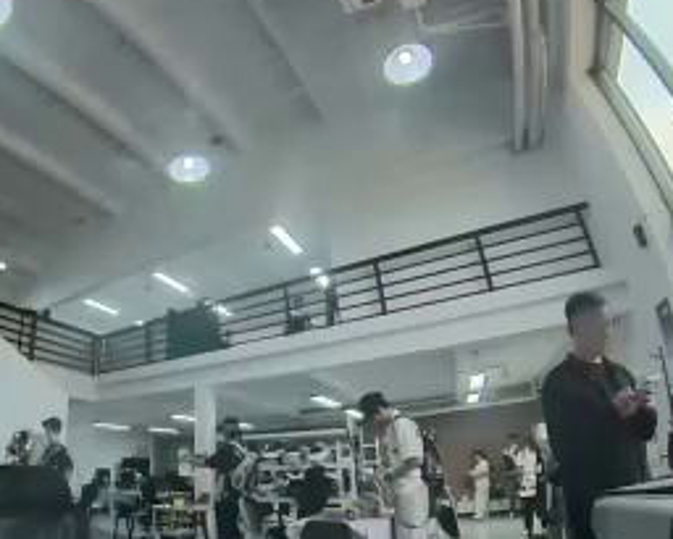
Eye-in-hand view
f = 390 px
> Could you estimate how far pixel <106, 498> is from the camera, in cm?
702.2 cm
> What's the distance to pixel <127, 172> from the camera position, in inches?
282.9 in
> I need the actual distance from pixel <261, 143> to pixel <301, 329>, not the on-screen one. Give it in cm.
364.4 cm
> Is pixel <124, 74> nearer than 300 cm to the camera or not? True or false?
False
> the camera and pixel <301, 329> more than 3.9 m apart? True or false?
True
